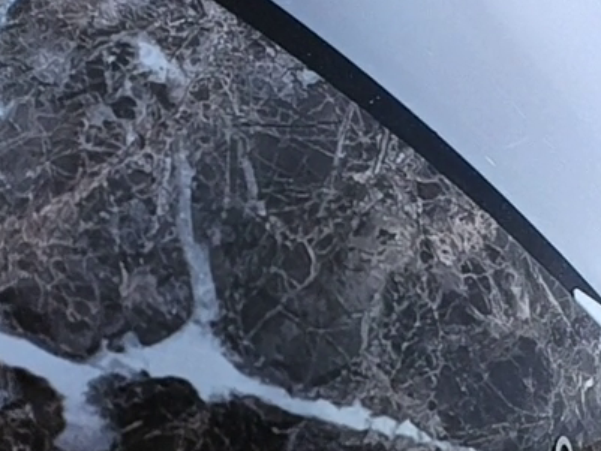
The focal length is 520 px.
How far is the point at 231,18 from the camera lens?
0.130 metres

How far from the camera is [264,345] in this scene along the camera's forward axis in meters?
0.110

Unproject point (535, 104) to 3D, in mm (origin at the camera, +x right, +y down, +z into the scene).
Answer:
(79, -43, 160)

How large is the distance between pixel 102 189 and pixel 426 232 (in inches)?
3.66

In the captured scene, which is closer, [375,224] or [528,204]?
[375,224]

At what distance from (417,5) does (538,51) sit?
0.040m

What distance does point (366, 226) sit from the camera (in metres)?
0.136

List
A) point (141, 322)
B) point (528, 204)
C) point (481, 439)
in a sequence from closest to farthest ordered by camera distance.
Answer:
point (141, 322) → point (481, 439) → point (528, 204)

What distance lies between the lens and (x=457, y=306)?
150mm

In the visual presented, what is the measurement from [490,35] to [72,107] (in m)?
0.119

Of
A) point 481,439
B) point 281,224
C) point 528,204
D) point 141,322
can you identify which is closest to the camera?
point 141,322

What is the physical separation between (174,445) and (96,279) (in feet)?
0.117

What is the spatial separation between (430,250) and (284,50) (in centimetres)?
7.1

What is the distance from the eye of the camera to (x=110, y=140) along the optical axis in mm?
102

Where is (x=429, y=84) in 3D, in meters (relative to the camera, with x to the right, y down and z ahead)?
(0.044, -0.048, 0.168)

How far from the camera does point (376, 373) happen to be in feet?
0.411

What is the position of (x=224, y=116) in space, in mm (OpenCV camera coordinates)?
(-18, -26, 120)

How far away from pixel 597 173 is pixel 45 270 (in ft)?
0.610

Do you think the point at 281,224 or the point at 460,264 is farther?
the point at 460,264

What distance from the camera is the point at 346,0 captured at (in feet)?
0.490

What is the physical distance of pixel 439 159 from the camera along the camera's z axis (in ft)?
0.578

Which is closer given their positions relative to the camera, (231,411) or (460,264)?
(231,411)

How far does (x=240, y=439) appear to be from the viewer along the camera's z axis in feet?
0.328
